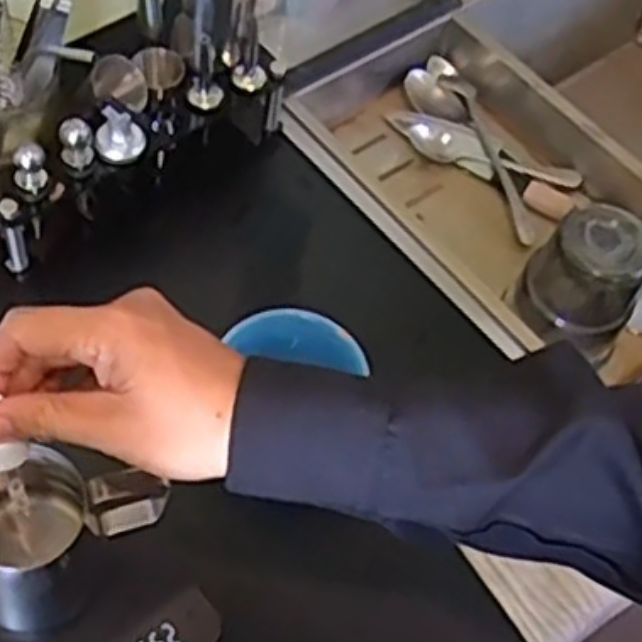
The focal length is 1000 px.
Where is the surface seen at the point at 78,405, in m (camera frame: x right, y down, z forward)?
(-0.106, 0.037, 0.431)

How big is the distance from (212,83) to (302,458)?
1.234ft

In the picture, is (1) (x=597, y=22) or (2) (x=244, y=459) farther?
(1) (x=597, y=22)

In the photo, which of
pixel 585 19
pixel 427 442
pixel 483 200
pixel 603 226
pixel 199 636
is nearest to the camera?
pixel 427 442

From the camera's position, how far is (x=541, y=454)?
1.335ft

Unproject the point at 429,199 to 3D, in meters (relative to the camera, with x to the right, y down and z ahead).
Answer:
(0.089, -0.101, 0.840)

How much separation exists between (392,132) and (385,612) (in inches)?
16.87

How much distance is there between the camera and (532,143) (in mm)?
892

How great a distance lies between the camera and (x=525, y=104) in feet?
2.871

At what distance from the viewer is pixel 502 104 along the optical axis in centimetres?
90.0

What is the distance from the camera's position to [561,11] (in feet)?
3.612

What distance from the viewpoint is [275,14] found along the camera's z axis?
838mm

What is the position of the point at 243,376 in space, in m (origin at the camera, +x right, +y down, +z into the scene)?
(-0.034, 0.025, 0.435)

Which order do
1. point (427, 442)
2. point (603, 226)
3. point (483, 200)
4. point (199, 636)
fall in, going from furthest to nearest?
point (483, 200) > point (603, 226) > point (199, 636) > point (427, 442)

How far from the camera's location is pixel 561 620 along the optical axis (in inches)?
23.74

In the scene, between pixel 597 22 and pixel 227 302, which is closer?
pixel 227 302

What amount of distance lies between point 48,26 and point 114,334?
27.2 cm

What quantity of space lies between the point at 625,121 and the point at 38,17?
784 millimetres

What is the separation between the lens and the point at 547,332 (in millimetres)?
726

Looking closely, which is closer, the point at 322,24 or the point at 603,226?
the point at 603,226

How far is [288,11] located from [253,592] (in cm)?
49.5

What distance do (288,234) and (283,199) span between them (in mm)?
31

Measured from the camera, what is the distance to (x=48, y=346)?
420 mm
